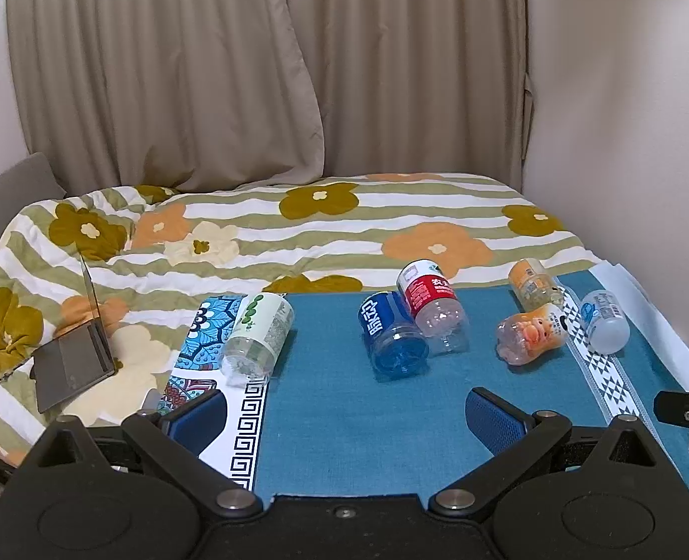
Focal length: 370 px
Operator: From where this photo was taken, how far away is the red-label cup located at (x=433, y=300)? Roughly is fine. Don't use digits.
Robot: seventeen inches
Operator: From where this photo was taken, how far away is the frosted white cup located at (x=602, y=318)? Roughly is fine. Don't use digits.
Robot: fifteen inches
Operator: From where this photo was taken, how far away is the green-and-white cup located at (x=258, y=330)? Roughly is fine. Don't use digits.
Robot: sixteen inches
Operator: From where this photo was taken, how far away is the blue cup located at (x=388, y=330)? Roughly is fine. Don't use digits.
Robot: fifteen inches
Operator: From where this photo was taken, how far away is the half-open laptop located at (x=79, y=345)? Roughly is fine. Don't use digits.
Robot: twenty-nine inches
